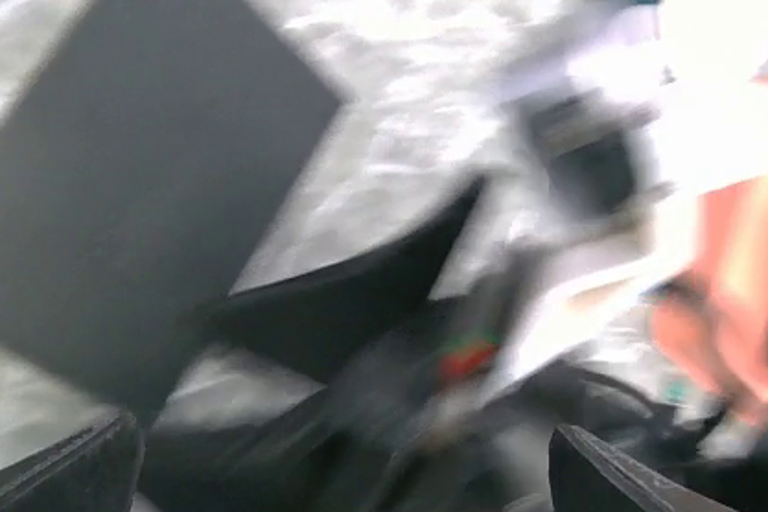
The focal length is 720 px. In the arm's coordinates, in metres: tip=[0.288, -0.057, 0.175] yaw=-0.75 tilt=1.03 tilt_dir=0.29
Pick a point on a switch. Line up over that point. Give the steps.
Switch: pixel (124, 242)
Spot straight below the gripper: (340, 434)
Error right in the picture ≈ 0.015 m (measured parallel to the ground, though from here the point appears left of the landing spot)
Error up in the picture ≈ 0.051 m
Picture right, in the arm's axes = (cos(yaw), sin(yaw)) = (cos(-0.75), sin(-0.75)) = (0.732, -0.682)
Picture up, in the arm's axes = (-sin(yaw), cos(yaw)) = (0.682, 0.732)
Move = error right × picture right + error up × picture up = 0.015 × (0.732, -0.682) + 0.051 × (0.682, 0.732) = (0.046, 0.027) m
New position = tip + move = (0.288, -0.057) + (0.046, 0.027) = (0.334, -0.030) m
Length of the move = √(0.046² + 0.027²) = 0.053 m
Already lined up (within 0.02 m)? 0.053 ≥ 0.02, so no
